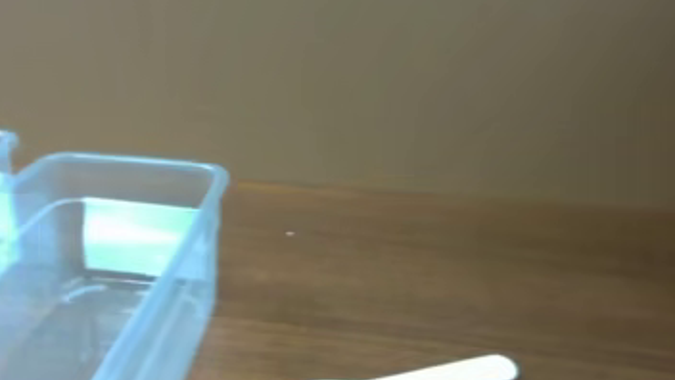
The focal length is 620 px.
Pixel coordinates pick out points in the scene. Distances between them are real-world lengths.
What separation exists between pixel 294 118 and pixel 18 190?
282 millimetres

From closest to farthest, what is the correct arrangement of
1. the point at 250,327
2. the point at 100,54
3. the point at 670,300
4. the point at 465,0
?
1. the point at 250,327
2. the point at 670,300
3. the point at 465,0
4. the point at 100,54

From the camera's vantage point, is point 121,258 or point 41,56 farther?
point 41,56

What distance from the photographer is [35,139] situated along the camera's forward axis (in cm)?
63.4

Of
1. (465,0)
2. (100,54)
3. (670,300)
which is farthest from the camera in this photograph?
(100,54)

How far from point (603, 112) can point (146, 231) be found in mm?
425

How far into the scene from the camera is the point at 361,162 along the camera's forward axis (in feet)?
2.047

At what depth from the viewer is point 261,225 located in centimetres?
55.0

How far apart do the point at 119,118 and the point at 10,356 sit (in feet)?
1.001

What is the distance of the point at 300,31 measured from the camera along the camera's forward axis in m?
0.575

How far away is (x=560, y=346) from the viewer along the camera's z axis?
421 millimetres

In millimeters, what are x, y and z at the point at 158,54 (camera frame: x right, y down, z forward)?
(-173, -130, 591)

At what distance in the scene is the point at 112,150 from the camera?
0.635m

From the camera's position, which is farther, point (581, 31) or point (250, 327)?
point (581, 31)

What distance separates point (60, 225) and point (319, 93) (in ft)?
0.893

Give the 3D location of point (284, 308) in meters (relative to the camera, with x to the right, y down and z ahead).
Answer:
(-0.038, 0.084, 0.439)

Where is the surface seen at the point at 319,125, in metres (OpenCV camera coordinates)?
(-0.019, -0.063, 0.611)

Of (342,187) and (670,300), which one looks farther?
(342,187)

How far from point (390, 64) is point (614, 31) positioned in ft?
0.651

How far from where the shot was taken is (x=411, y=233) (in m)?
0.554

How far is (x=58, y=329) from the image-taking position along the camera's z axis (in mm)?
397

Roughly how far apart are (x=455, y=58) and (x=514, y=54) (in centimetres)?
5.3

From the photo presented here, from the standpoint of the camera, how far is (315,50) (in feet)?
1.907
